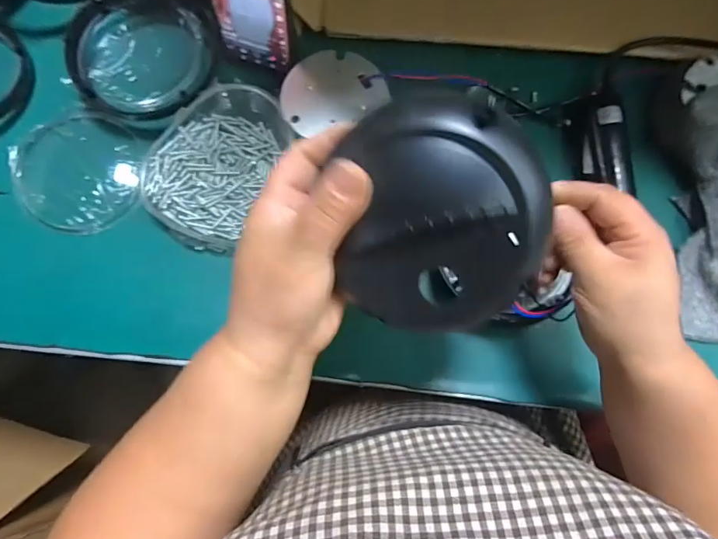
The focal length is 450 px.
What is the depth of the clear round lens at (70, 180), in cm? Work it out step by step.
Edge pixels: (8, 155), (145, 155)
Real size ~ 13.2 cm
Apparent size = 145 - 8 = 137 px
Depth = focal length * real size / apparent size = 450 * 13.2 / 137 = 43.4 cm
